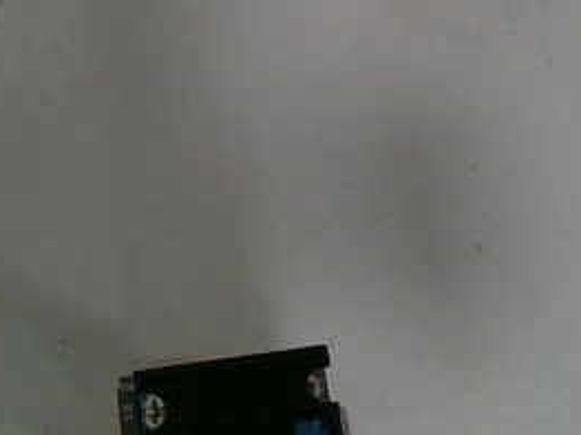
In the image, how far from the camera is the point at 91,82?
0.743 feet

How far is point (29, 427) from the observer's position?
7.92 inches

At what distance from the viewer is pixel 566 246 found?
0.785ft

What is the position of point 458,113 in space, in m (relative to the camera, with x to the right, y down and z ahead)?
(0.045, -0.029, 0.244)

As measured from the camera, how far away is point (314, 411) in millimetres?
145

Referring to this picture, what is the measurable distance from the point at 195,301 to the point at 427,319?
0.058m

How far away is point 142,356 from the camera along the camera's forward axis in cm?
21.0

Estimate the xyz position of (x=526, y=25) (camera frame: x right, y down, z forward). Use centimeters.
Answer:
(6.8, -5.5, 25.6)

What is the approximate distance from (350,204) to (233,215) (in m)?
0.031

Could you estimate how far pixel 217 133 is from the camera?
0.751 ft

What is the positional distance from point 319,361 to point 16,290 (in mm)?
93

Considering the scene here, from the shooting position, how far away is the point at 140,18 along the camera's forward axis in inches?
9.21

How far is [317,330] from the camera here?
8.66 inches

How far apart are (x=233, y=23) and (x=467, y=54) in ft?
0.218

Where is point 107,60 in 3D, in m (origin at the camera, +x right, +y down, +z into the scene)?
(-0.049, -0.042, 0.229)

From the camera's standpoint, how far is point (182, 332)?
21.4 centimetres

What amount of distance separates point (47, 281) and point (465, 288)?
4.12 inches
